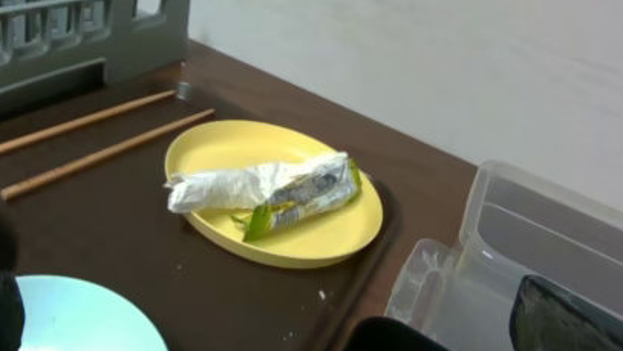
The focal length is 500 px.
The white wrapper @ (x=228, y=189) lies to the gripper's left.
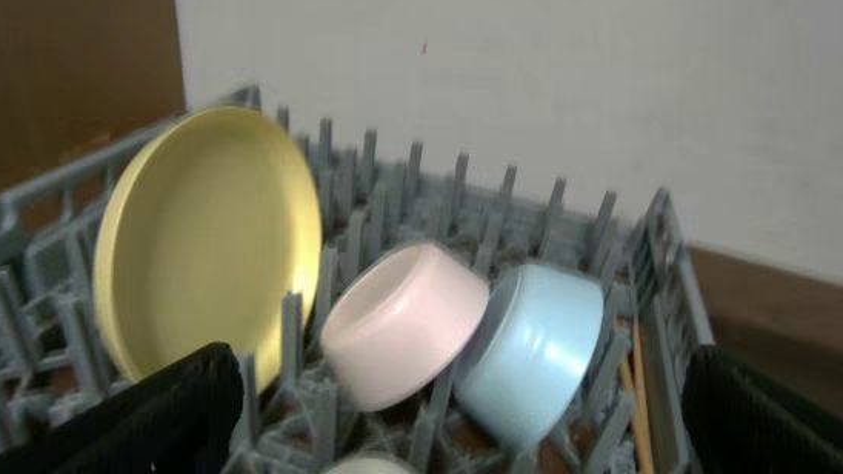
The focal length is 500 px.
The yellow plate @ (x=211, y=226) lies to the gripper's left.
